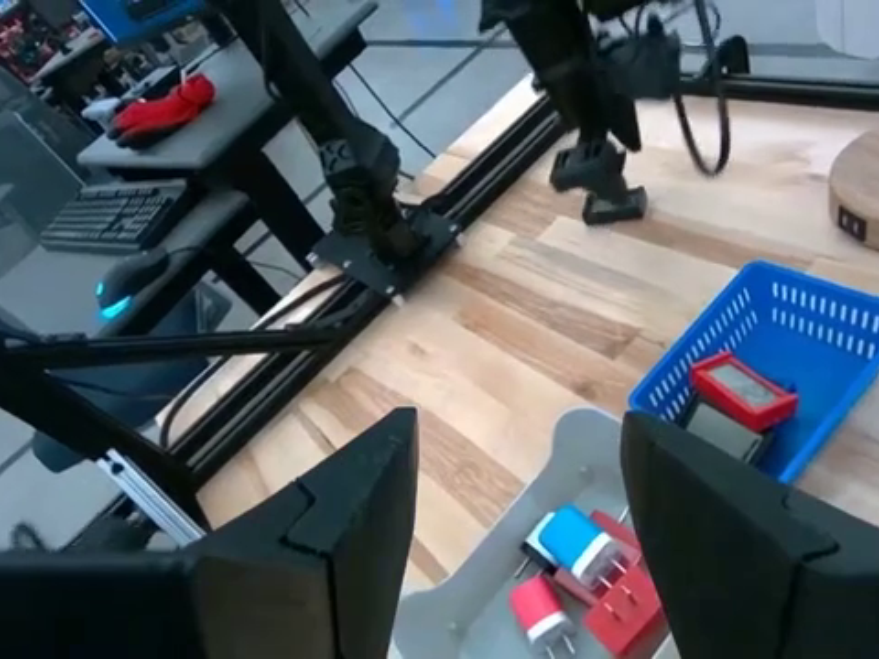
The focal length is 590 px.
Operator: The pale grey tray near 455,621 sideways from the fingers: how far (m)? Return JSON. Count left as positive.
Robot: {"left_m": 0.018}
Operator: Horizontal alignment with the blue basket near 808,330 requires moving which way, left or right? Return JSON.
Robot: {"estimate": "right"}
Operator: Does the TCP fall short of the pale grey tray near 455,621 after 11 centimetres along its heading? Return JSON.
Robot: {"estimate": true}
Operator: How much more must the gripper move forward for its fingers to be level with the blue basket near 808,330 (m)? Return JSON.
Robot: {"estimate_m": 0.320}
